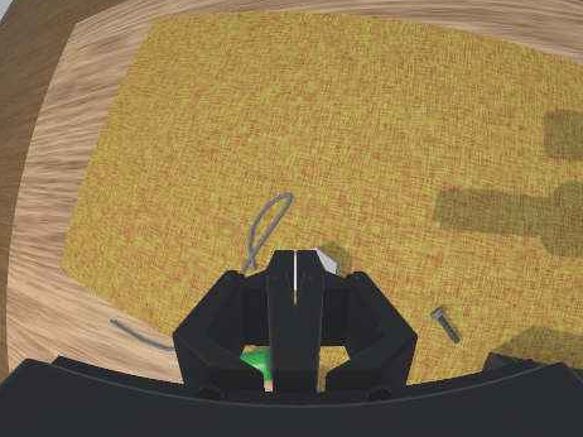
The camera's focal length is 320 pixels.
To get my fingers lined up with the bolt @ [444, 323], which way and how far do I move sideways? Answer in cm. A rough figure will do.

right: 12 centimeters

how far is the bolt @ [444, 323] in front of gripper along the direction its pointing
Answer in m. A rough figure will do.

around 0.08 meters

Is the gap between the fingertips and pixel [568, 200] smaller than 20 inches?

yes

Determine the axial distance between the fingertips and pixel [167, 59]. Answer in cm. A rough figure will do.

around 30 centimeters

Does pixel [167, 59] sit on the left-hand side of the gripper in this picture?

yes

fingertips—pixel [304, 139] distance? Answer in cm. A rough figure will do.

around 20 centimeters

